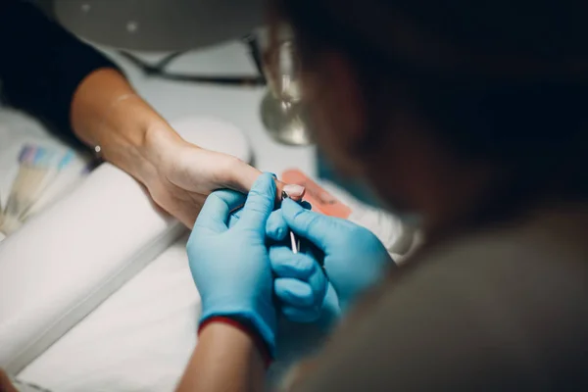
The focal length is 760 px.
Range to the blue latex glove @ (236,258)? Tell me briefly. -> From where the picture was taken, the blue latex glove @ (236,258) is about 27.5 inches away.
